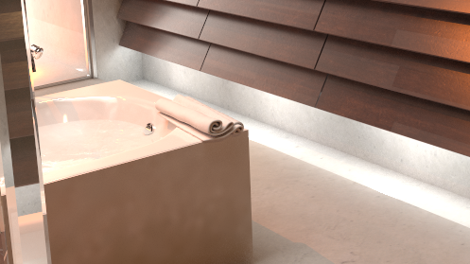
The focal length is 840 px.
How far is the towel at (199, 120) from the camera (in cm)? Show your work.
Opposite edges: (157, 99), (228, 134)
True size ≈ 27.5 cm
Size in pixels = √((228 - 157)² + (134 - 99)²) = 79 px
Depth = focal length × true size / size in pixels = 840 × 27.5 / 79 = 292.4 cm
